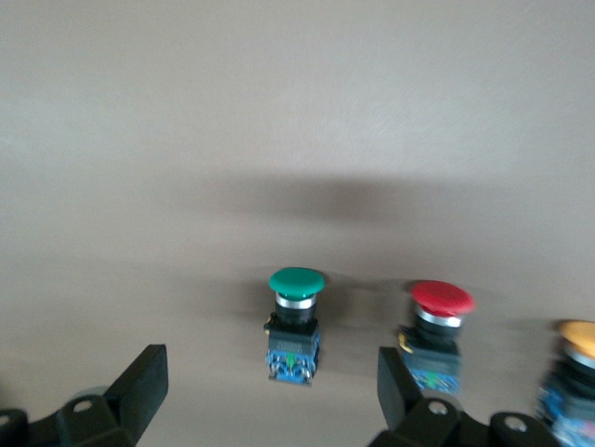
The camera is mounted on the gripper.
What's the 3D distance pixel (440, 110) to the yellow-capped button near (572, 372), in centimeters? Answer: Somewhere around 19.3 cm.
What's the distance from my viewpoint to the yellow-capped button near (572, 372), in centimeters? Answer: Roughly 23.5 cm from the viewpoint.
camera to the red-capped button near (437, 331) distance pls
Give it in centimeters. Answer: Looks like 23.3 cm.
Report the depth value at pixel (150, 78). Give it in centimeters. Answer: I'd estimate 26.6 cm.
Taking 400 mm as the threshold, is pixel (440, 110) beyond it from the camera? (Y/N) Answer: N
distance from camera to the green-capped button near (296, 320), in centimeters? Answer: Close to 25.1 cm.
